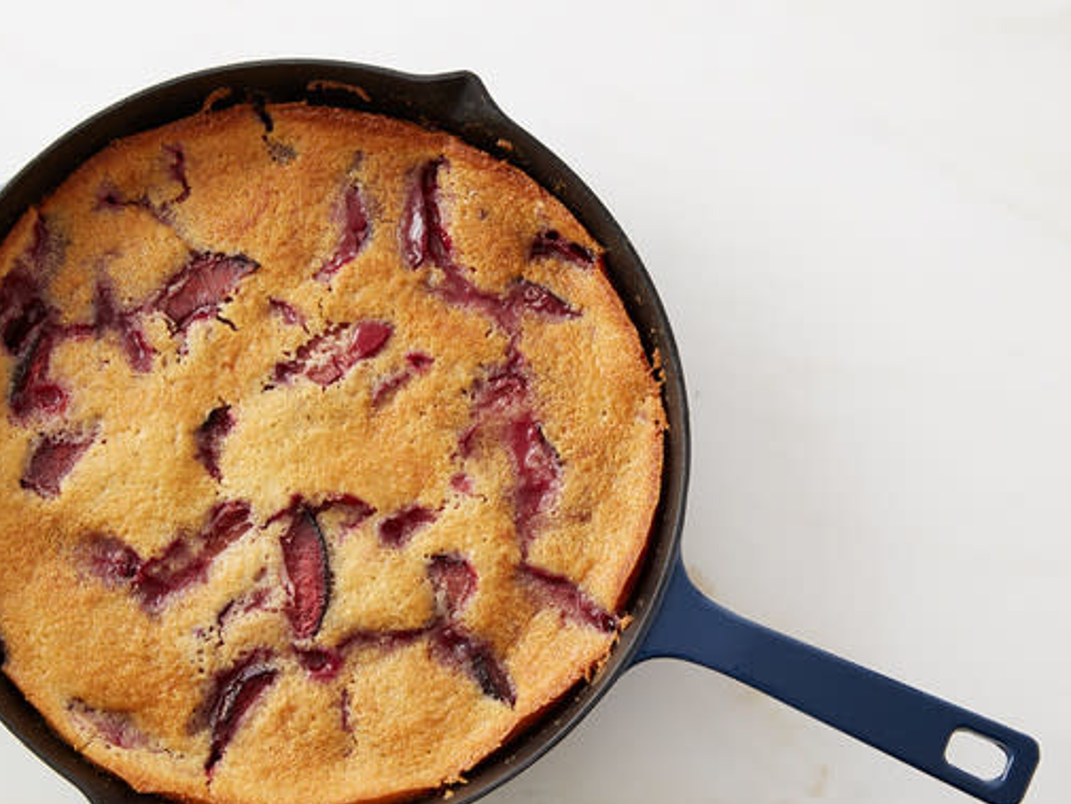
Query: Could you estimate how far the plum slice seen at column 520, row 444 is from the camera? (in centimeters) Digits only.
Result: 65.2
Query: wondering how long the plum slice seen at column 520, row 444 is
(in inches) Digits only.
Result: 2.5
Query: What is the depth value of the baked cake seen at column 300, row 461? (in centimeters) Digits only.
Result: 64.0
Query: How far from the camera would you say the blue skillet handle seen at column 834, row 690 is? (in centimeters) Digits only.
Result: 62.5
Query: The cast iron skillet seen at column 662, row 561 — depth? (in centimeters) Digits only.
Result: 63.4
